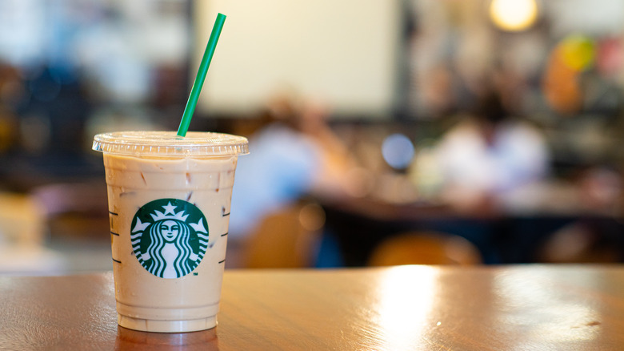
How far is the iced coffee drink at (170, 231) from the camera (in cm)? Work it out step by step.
Opposite edges: (167, 131), (167, 332)
Actual size ~ 18.9 cm
Apparent size = 332 - 131 = 201 px
Focal length ~ 720 px
Depth = focal length * actual size / apparent size = 720 * 18.9 / 201 = 67.7 cm
